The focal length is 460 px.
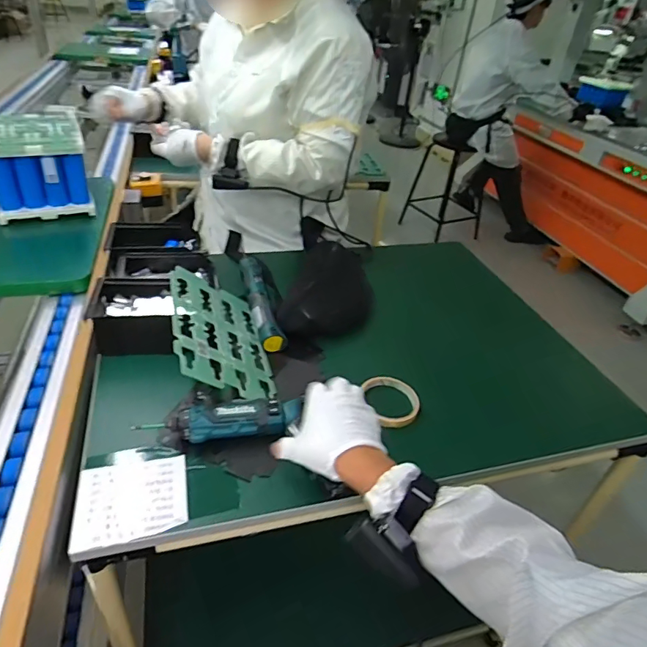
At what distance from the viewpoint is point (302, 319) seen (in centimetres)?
78.2

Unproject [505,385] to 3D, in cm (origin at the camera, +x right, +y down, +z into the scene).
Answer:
(41.3, 14.1, 107.5)

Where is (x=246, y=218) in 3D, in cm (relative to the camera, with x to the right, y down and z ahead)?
(-17.7, -24.0, 104.6)

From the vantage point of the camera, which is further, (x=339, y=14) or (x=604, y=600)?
(x=339, y=14)

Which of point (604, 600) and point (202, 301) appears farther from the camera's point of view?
point (202, 301)

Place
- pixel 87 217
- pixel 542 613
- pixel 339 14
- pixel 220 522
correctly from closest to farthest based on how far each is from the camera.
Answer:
pixel 542 613 → pixel 220 522 → pixel 339 14 → pixel 87 217

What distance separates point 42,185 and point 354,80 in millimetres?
660

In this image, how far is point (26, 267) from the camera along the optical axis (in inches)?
38.01

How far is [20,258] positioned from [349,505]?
0.86 meters

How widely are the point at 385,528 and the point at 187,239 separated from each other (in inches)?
27.60

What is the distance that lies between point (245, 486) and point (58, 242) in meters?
0.73

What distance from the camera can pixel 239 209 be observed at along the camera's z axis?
104.1 cm

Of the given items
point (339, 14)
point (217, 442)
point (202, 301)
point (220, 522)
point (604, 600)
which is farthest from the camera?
point (339, 14)

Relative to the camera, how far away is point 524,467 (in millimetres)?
707

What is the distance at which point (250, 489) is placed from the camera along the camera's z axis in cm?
56.1

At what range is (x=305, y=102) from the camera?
86.8 cm

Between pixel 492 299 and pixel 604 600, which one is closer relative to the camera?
pixel 604 600

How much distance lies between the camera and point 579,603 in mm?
304

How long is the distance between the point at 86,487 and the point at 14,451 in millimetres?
103

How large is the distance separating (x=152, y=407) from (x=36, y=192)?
587 millimetres

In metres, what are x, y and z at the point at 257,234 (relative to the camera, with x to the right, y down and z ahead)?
(-0.153, -0.207, 1.057)

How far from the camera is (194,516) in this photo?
0.53 m

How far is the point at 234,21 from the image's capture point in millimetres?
954
